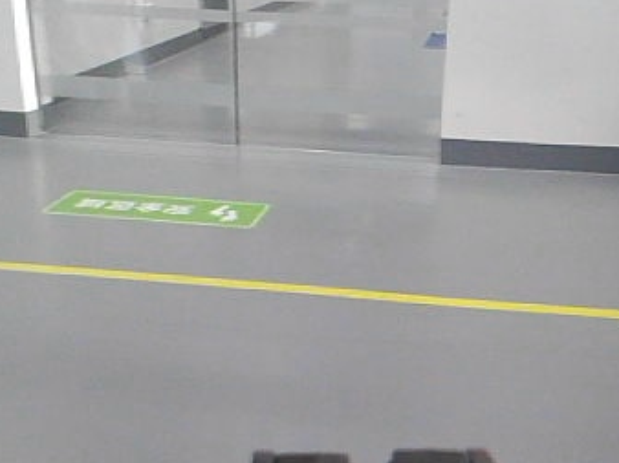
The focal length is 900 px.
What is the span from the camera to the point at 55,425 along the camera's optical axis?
1.839 meters

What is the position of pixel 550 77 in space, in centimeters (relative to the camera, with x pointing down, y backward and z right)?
(-60.7, -356.1, 94.9)

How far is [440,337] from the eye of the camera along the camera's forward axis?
2191 millimetres

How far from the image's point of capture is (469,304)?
7.803 feet

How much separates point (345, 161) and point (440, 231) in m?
0.911

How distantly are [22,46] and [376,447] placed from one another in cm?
286.9

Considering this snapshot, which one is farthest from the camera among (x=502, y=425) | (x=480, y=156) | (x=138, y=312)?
(x=480, y=156)

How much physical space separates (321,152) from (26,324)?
1831mm

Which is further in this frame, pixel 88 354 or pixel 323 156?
pixel 323 156

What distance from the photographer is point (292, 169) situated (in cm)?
362.0

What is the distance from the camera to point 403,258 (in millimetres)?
2695

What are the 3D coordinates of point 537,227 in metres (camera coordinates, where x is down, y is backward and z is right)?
(-0.013, -2.955, 0.751)

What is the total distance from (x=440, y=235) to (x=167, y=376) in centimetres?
117.3

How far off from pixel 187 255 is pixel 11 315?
570 millimetres

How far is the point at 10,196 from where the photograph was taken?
10.815 ft

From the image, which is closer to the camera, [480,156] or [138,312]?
[138,312]

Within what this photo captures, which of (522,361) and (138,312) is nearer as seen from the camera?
(522,361)

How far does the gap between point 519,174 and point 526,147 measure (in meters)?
0.180

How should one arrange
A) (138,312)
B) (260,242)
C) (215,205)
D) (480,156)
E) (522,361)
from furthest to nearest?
(480,156)
(215,205)
(260,242)
(138,312)
(522,361)

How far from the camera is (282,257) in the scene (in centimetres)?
271.7

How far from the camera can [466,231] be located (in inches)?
114.96

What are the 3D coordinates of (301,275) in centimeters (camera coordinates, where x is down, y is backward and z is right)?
(12.5, -257.7, -2.3)

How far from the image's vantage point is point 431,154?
3759 mm
